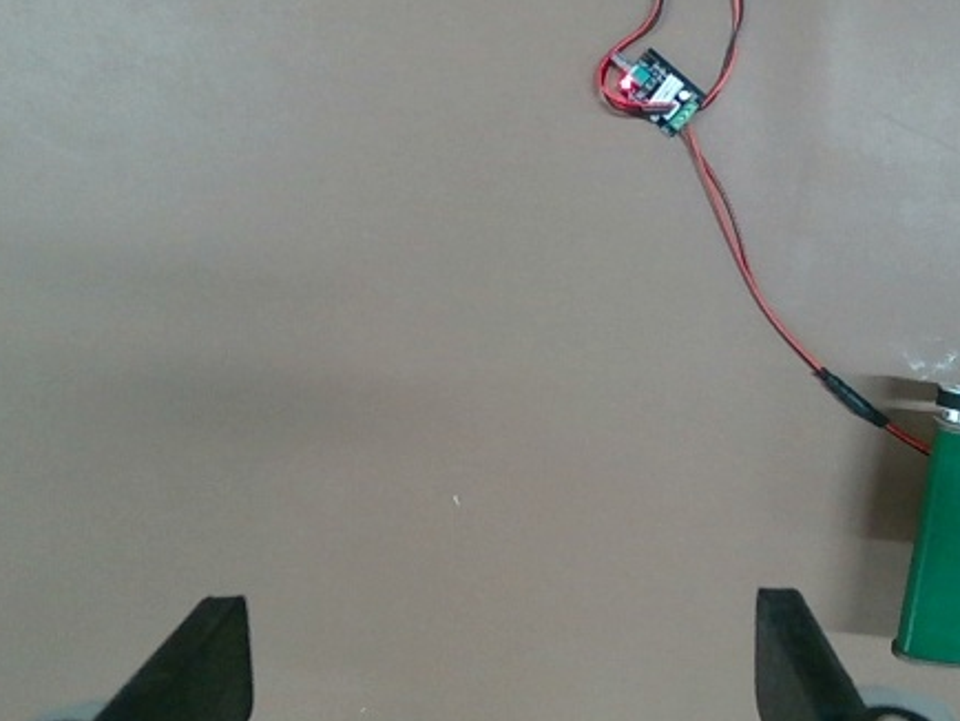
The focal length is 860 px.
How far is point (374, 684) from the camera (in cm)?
60.9
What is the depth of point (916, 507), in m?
0.602
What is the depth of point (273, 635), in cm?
60.2
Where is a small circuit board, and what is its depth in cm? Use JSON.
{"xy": [651, 80], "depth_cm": 55.1}
